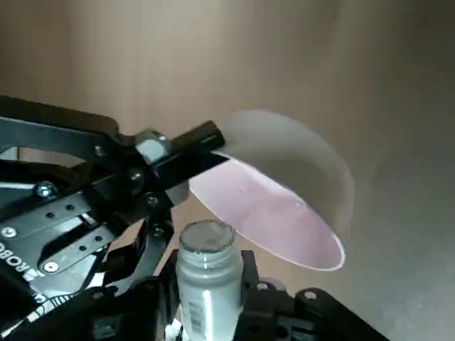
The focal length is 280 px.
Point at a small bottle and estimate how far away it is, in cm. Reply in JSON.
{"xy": [209, 287], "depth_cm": 11.6}
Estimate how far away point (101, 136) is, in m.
0.118
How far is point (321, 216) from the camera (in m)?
0.136
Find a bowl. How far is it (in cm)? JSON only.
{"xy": [274, 221], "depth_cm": 22.7}
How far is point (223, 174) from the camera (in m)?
0.223
